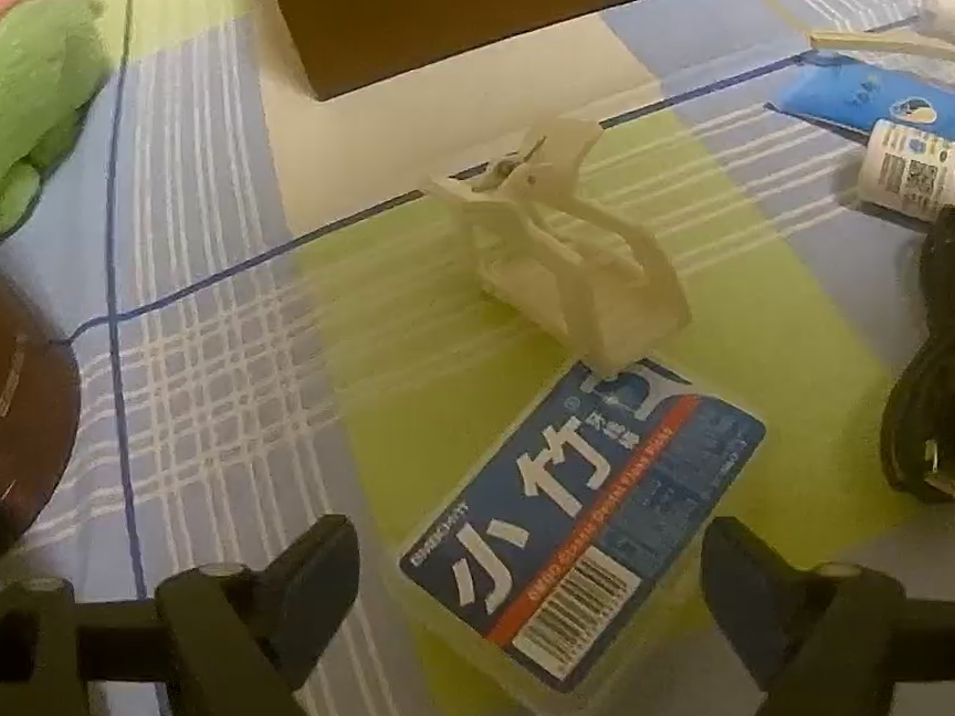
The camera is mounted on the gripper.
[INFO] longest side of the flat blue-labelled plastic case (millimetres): 81
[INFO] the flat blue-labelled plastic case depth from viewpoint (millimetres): 170
